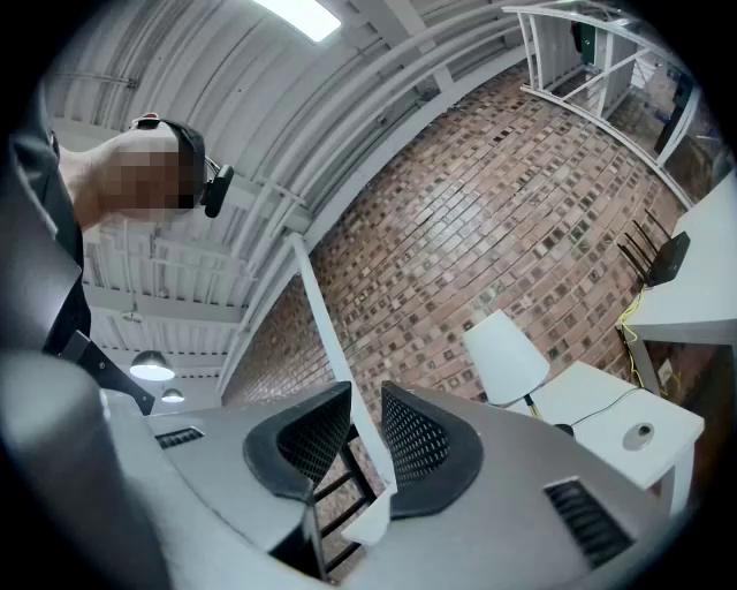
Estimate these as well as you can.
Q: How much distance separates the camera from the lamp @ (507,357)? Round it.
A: 12 inches.
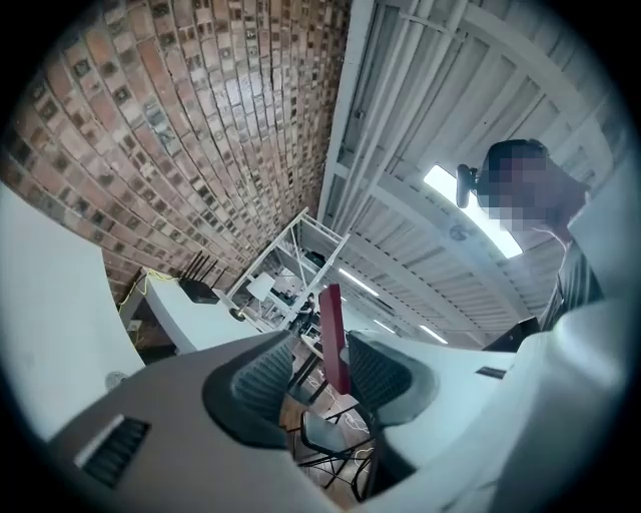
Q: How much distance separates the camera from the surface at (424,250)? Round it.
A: 97 inches.
